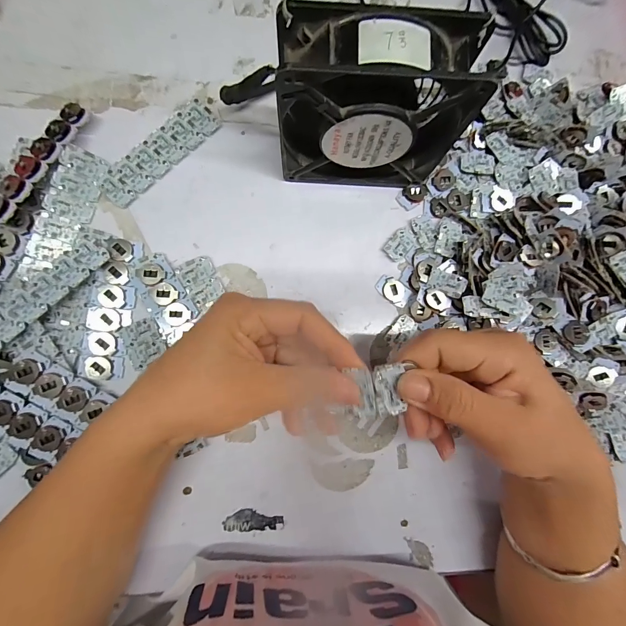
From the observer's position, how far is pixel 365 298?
283 millimetres

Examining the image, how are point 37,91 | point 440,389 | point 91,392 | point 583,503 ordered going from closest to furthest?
point 440,389
point 583,503
point 91,392
point 37,91

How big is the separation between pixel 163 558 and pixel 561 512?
0.913 feet

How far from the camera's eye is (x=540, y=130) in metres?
0.29

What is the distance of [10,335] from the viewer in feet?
0.77

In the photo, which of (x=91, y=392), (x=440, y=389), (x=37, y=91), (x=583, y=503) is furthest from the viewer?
(x=37, y=91)

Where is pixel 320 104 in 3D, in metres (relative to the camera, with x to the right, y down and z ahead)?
(0.005, -0.121, 0.192)

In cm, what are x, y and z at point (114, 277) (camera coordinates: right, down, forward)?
(-15.2, -2.8, 25.6)

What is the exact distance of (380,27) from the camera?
0.560ft

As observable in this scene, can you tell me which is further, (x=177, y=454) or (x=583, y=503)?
(x=177, y=454)

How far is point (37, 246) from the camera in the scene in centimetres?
24.7

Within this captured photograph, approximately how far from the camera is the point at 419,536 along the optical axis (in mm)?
274

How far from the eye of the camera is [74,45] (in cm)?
27.6

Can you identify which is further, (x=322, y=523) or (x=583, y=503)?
(x=322, y=523)

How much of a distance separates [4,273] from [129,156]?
12.8 centimetres

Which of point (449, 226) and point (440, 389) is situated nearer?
point (440, 389)

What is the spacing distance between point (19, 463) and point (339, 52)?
0.34 m

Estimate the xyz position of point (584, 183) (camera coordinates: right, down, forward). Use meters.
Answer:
(0.243, -0.116, 0.292)

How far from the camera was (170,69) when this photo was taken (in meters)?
0.28

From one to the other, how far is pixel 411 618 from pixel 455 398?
0.432 feet

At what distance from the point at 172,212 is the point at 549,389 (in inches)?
11.35

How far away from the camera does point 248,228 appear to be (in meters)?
0.28

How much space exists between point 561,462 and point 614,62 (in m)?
0.41
